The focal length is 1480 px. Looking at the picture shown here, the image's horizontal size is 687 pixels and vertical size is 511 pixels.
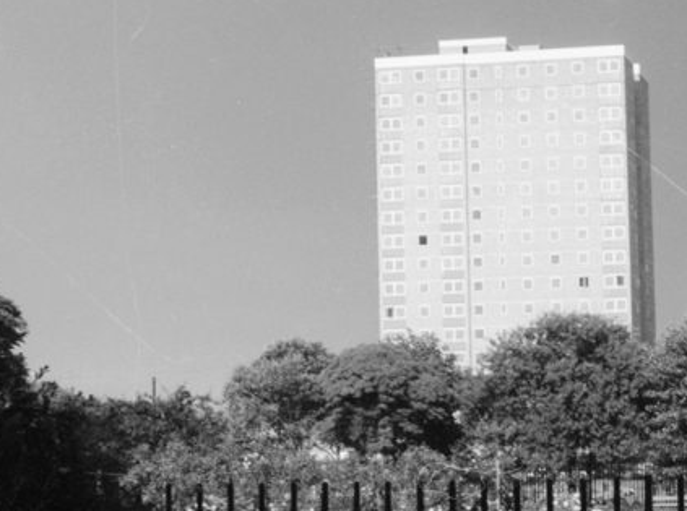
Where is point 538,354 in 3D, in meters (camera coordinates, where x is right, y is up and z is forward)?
(9.68, -4.92, 73.29)

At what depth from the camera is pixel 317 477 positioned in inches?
1119

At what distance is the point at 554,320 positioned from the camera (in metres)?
74.0

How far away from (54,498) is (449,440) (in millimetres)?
70815

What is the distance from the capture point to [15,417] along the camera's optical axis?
676cm

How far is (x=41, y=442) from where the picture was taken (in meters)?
6.86

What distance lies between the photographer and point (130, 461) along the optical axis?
7.59 m

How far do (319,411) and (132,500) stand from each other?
73415 millimetres

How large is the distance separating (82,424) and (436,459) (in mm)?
28627

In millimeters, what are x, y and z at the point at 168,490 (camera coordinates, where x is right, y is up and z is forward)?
(-846, -1143, 7325)

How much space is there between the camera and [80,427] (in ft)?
23.6

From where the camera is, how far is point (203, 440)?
124ft

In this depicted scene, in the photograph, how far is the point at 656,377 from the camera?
2835 inches

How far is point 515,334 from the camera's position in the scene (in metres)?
75.5

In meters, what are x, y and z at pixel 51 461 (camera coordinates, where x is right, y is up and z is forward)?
(-1.30, -0.92, 6.80)
